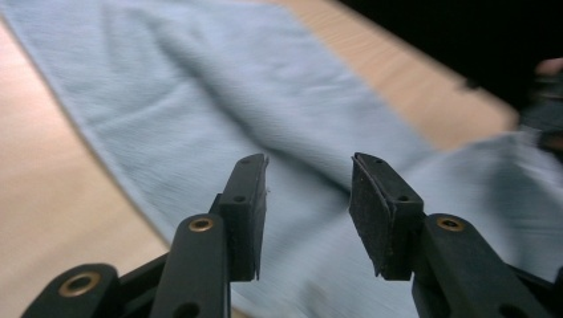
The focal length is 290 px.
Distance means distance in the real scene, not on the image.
The estimated distance from the spot at (361, 32) to the spot at (460, 107) is 8.0 in.
Measured point to point, the spot at (367, 81) and the spot at (45, 86) are 13.1 in apart.
Seen from the camera, the spot at (24, 94) lies further off than the spot at (181, 236) by about 5.2 in.
The spot at (45, 86) has a depth from the camera of 8.2 in.
The towel at (219, 113) sits 9.7 in from the camera.
The camera depth at the spot at (367, 81) is 14.8 in.
The depth gap between the spot at (303, 142) and the farther spot at (361, 32) is 9.9 in.
